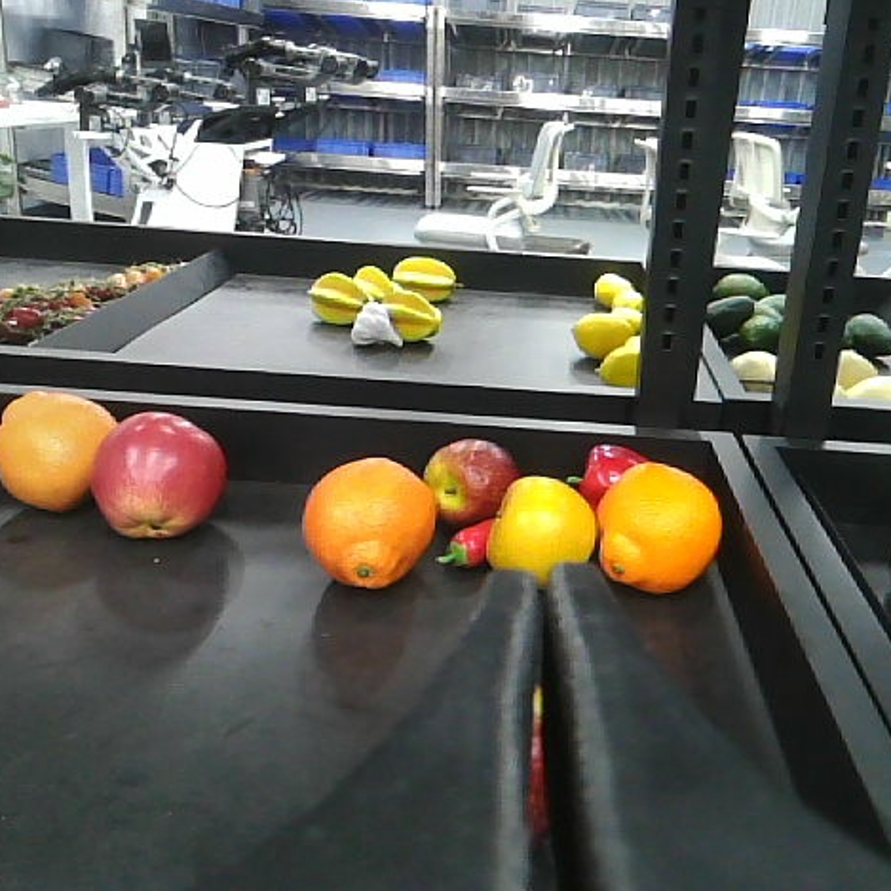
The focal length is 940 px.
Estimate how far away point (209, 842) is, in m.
0.45
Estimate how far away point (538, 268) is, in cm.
158.8
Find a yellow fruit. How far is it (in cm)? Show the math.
Pixel: (546, 529)
Endpoints: (499, 514), (592, 546)
Span in the image = √((592 - 499)² + (546 - 514)²) = 98 px
Physical span ≈ 7.1 cm
Depth = focal length × physical span / span in the image = 940 × 7.1 / 98 = 68.1 cm
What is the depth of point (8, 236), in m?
1.60
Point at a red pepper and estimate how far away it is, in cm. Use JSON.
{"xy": [470, 544], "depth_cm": 70.9}
